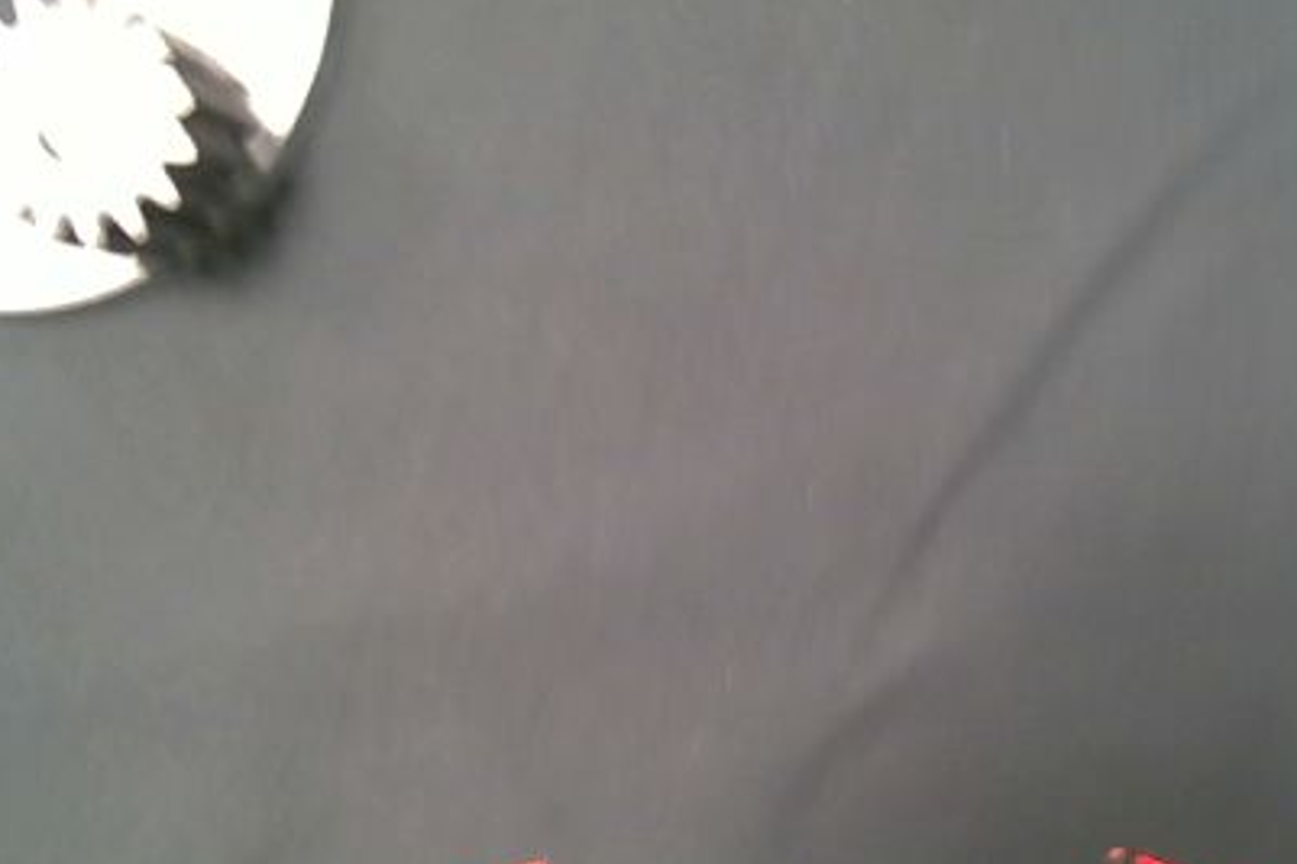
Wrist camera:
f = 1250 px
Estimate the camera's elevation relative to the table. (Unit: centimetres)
23.4 cm
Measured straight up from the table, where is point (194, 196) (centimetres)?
1.5 cm
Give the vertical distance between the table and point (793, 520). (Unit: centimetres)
0.0 cm
